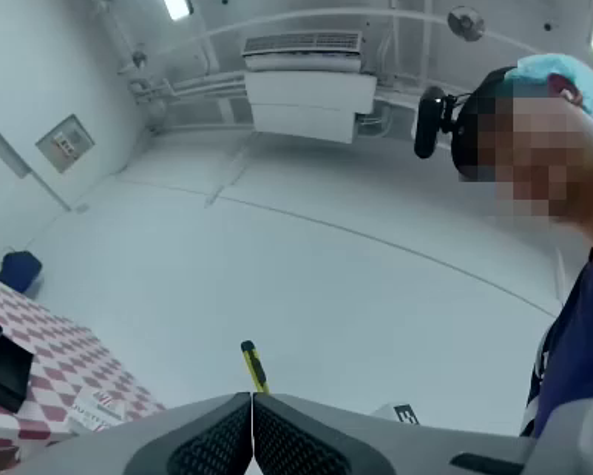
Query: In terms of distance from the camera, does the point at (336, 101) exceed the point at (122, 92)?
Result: no
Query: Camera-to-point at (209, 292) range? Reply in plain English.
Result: The distance from the camera to the point at (209, 292) is 118.5 centimetres.
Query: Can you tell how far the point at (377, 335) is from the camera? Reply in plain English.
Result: The distance between the camera and the point at (377, 335) comes out to 100.4 centimetres.
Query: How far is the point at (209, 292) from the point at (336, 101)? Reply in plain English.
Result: Between the point at (209, 292) and the point at (336, 101), the distance is 154.2 centimetres.
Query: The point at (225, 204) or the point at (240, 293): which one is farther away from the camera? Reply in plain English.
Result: Of the point at (225, 204) and the point at (240, 293), the one with the larger depth is the point at (225, 204).
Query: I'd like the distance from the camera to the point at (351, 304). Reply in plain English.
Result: The point at (351, 304) lies at roughly 111.4 centimetres from the camera.
